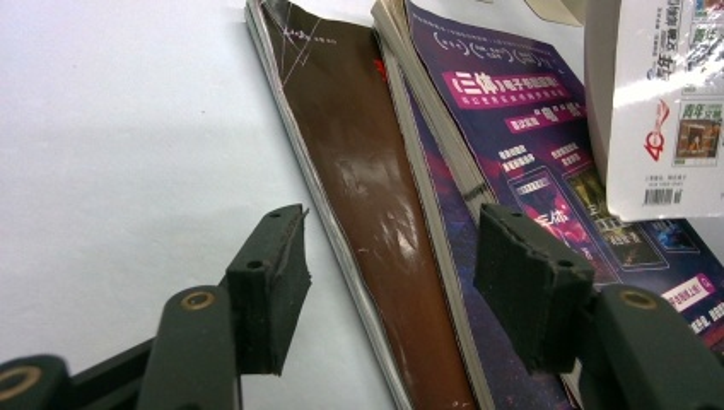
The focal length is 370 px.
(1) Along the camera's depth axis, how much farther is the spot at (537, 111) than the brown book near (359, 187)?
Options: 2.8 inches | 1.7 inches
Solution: 2.8 inches
